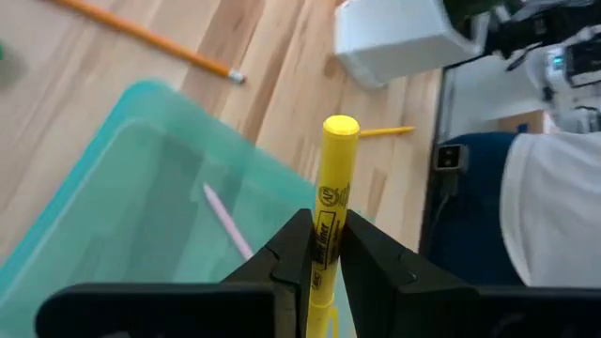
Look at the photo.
the depth at the yellow pen?
Options: 2 centimetres | 4 centimetres | 9 centimetres | 1 centimetre
9 centimetres
